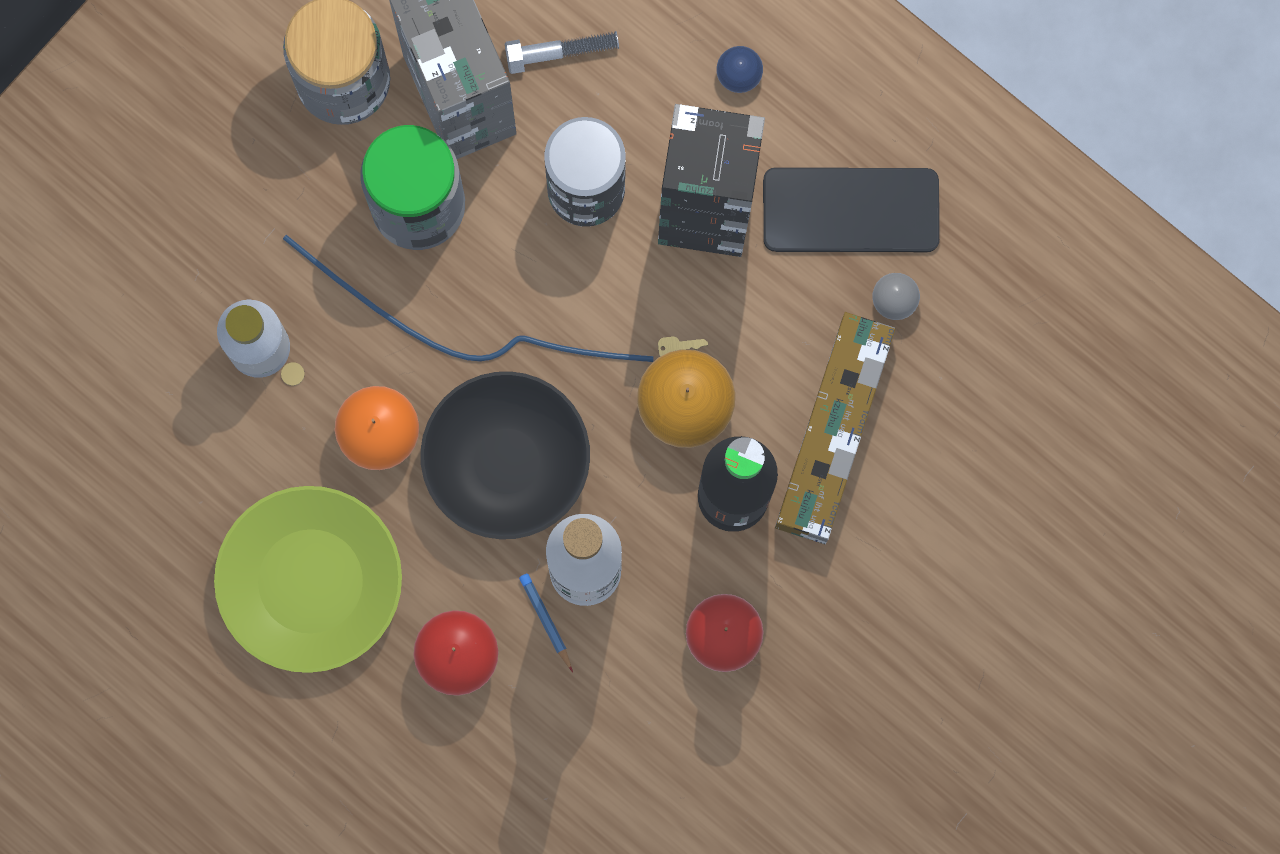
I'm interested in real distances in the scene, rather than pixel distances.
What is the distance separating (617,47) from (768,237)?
20.9cm

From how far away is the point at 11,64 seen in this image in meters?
2.620

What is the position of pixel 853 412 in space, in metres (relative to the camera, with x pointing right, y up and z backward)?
(0.177, 0.012, -2.527)

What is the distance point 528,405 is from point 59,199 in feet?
1.438

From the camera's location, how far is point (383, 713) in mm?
2523

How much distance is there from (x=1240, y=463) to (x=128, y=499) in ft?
3.065

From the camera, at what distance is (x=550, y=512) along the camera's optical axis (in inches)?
99.54

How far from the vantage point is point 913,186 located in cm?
258.7

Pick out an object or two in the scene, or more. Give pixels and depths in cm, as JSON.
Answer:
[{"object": "box", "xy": [835, 428], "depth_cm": 252.5}, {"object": "key", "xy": [677, 345], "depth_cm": 256.9}]

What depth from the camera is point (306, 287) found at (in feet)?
8.457

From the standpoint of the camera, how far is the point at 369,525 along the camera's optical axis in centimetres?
252.8

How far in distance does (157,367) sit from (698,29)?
0.544 m

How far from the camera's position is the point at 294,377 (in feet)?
8.411

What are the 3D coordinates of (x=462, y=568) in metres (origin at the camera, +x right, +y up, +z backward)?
(-0.148, -0.118, -2.542)

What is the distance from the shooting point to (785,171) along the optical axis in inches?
101.89
